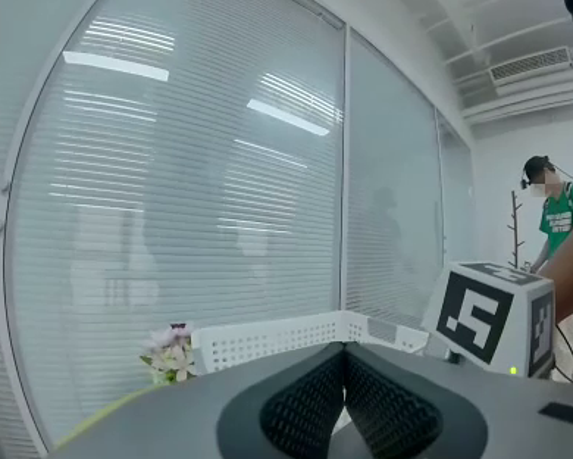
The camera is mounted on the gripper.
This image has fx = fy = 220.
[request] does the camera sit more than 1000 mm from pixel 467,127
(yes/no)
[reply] Yes
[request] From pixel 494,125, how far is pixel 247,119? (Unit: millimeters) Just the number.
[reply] 2925
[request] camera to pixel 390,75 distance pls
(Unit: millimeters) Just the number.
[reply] 1154
